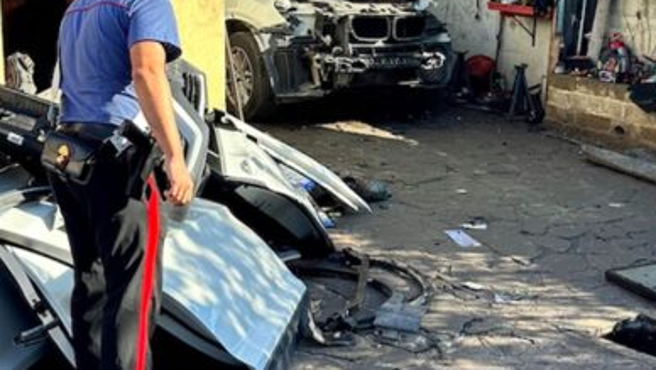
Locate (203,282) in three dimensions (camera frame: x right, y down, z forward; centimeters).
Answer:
(-53, 42, 450)

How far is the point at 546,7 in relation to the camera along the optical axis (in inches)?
422

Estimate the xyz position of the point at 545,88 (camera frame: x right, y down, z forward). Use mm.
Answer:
(2259, -1004, 10658)

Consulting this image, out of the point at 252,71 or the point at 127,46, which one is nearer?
the point at 127,46

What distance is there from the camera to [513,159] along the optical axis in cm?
919

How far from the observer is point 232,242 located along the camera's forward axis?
16.4 feet

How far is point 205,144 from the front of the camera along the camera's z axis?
556 cm

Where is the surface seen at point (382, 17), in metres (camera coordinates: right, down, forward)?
(0.53, -1.61, 9.96)

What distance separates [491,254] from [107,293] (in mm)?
3249

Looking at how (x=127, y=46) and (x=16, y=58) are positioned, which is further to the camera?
(x=16, y=58)

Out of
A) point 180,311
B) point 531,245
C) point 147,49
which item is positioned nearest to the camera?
point 147,49

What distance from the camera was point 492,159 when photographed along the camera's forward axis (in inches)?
361

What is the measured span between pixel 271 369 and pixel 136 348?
2.50 ft

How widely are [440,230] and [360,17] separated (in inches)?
138

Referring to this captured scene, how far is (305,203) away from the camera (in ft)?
20.2

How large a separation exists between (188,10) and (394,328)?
13.1 feet

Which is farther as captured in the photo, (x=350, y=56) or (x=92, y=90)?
(x=350, y=56)

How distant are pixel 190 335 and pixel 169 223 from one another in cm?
64

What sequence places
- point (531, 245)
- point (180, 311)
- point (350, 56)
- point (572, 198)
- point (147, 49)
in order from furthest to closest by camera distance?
point (350, 56)
point (572, 198)
point (531, 245)
point (180, 311)
point (147, 49)

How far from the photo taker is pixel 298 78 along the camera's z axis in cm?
974

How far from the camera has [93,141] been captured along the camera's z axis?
364 centimetres

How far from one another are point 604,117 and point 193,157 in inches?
222

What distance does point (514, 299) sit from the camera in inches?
220
